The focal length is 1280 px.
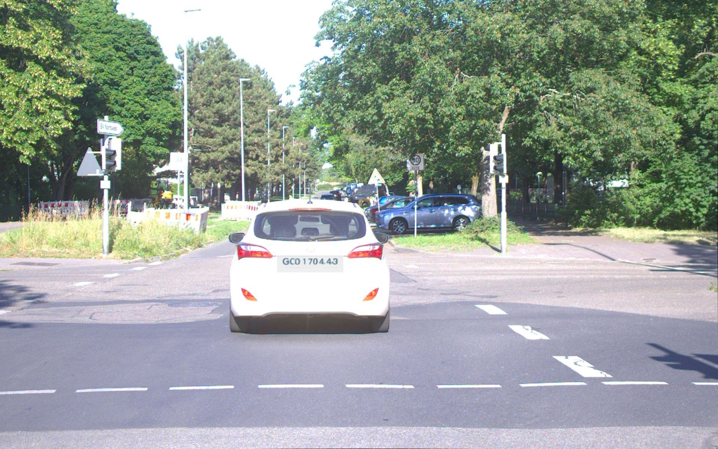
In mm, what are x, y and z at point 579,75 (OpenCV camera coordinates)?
(7732, -4982, 44379)

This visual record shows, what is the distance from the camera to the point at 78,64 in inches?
2667

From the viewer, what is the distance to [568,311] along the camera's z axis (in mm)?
17190

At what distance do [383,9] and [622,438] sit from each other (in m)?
32.7

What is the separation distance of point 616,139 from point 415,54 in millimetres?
6758

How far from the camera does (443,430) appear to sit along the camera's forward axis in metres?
8.71

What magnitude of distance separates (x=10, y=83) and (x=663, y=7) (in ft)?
109

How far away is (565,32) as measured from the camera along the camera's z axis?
39373 mm

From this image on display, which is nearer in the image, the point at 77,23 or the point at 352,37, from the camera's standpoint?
the point at 352,37

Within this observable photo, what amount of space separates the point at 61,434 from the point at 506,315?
30.1 ft

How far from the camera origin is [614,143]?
39334mm

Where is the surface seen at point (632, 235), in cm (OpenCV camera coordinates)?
(893, 51, 4144)

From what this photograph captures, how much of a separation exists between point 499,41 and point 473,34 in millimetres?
3864

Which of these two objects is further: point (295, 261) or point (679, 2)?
point (679, 2)

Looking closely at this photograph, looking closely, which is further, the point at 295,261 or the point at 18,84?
the point at 18,84

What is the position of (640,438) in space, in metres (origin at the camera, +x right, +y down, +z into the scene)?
(1.84, 1.40, 8.28)

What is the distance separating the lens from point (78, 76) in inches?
2661

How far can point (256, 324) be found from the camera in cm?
1383

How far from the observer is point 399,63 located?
41600mm

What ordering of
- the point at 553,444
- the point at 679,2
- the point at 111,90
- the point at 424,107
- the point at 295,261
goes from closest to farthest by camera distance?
the point at 553,444 → the point at 295,261 → the point at 424,107 → the point at 679,2 → the point at 111,90

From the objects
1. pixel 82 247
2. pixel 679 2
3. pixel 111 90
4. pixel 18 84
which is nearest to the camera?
pixel 82 247

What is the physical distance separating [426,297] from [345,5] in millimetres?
23614

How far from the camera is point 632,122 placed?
125 feet
